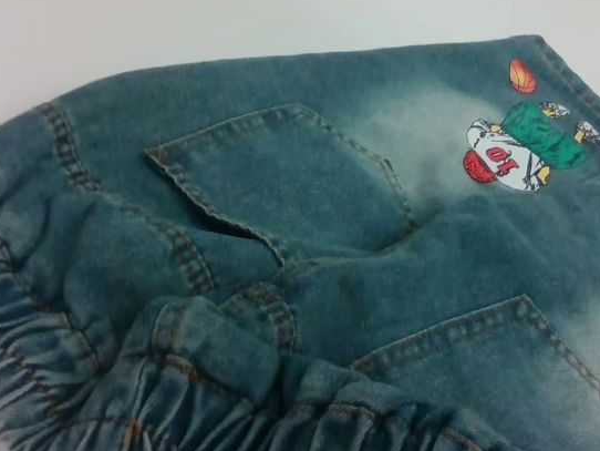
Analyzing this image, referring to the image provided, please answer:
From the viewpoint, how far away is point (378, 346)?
0.965ft

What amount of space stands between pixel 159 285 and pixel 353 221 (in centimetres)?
12.5

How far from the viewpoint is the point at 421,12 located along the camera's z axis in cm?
53.5

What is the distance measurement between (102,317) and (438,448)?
12.8cm

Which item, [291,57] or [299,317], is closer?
[299,317]

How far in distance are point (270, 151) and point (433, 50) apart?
0.194 m

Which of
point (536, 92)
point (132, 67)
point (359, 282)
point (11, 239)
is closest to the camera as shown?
point (11, 239)

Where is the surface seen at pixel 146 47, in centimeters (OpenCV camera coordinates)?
(-8.6, -10.0, 38.2)

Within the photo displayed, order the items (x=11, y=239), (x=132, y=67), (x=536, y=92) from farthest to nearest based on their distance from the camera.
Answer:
(x=536, y=92) → (x=132, y=67) → (x=11, y=239)

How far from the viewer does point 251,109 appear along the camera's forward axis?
0.353 metres

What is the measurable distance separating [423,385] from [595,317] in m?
0.124

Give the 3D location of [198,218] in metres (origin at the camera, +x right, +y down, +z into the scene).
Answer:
(-0.045, -0.003, 0.298)

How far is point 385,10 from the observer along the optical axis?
1.693 ft

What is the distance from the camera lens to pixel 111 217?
0.266 metres

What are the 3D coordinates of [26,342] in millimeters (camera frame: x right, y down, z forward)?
(-94, 40, 230)

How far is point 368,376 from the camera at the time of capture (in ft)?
0.930

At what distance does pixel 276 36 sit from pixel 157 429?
0.291 metres

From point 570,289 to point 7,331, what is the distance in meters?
0.278

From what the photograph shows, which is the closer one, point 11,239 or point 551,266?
point 11,239

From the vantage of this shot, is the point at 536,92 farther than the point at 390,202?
Yes

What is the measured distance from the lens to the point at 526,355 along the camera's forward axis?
1.077ft

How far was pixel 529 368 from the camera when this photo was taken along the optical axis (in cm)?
32.5

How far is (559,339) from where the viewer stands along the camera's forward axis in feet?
1.124
